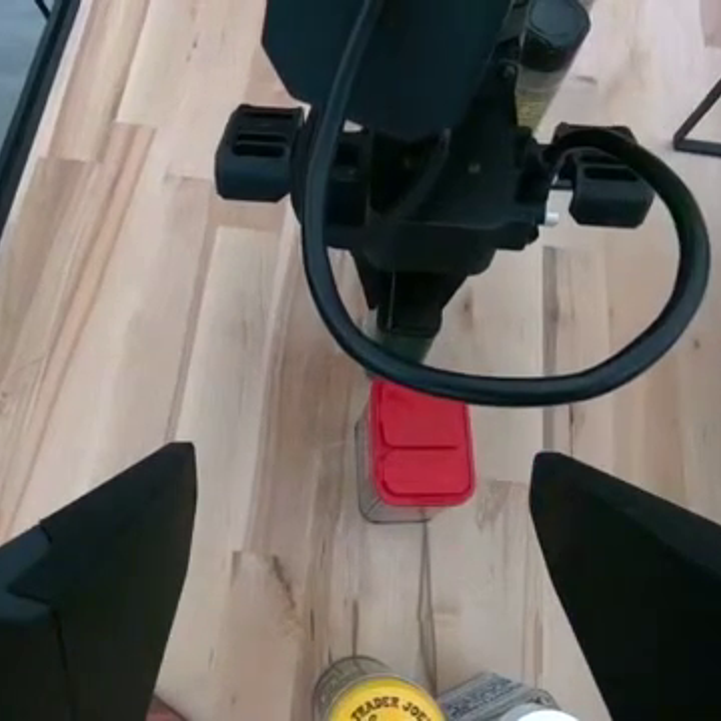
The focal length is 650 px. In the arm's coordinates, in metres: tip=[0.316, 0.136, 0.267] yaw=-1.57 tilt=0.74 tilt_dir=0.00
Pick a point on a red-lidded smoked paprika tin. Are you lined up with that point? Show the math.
Red-lidded smoked paprika tin: at (413, 427)
Going straight down, the gripper lands at: (322, 579)
Offset right in the picture ≈ 0.042 m
Offset up in the picture ≈ 0.065 m
Picture right, in the arm's axes = (cos(yaw), sin(yaw)) = (cos(-1.57), sin(-1.57)) = (0.001, -1.000)
Picture up, in the arm's axes = (-sin(yaw), cos(yaw)) = (1.000, 0.001)
Move = offset right · picture right + offset up · picture up = 0.042 · (0.001, -1.000) + 0.065 · (1.000, 0.001) = (0.065, -0.042) m
New position = tip + move = (0.316, 0.136) + (0.065, -0.042) = (0.381, 0.094) m
Length of the move = √(0.065² + (-0.042)²) = 0.077 m
Lined up (within 0.02 m)? 0.077 ≥ 0.02, so no
